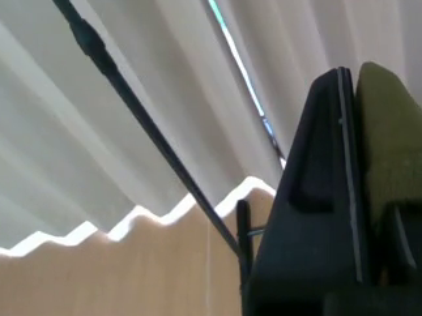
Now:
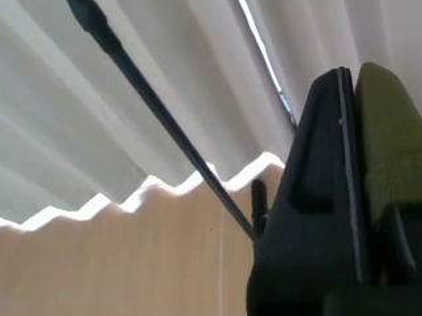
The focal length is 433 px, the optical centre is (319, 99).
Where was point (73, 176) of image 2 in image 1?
[62, 204]
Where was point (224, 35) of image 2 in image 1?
[208, 61]
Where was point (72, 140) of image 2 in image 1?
[63, 165]
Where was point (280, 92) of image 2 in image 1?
[262, 116]
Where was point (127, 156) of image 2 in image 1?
[114, 184]
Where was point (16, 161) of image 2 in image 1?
[7, 187]
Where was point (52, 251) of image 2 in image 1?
[40, 278]
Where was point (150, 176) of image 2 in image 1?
[137, 206]
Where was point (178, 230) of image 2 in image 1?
[165, 251]
